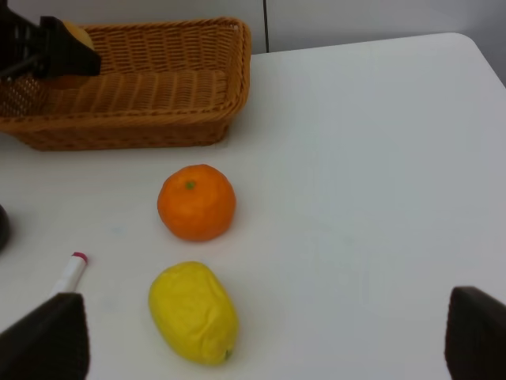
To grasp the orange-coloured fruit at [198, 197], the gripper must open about 0.07 m.
